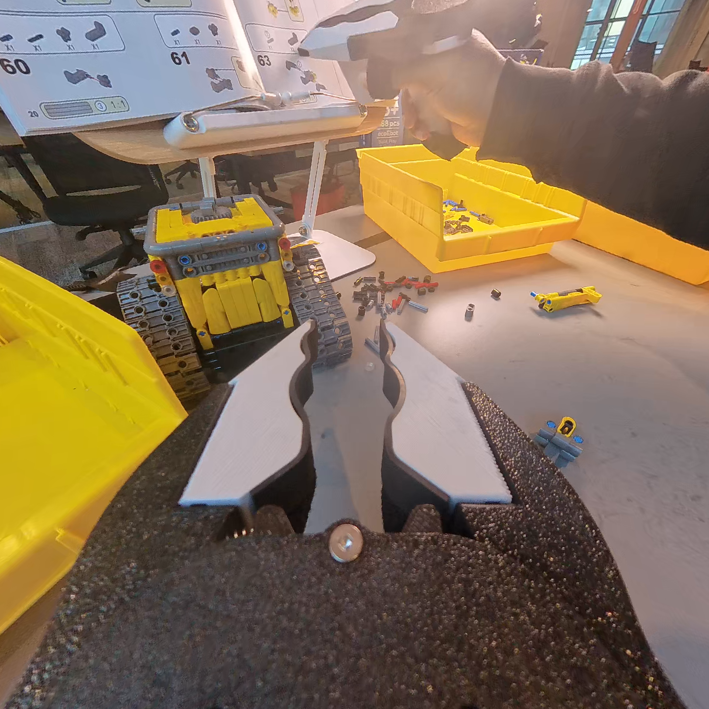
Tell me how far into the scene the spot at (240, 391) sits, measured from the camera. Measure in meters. about 0.091 m
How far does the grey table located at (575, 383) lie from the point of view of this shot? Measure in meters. about 0.244 m
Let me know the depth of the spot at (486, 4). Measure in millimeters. about 213 mm
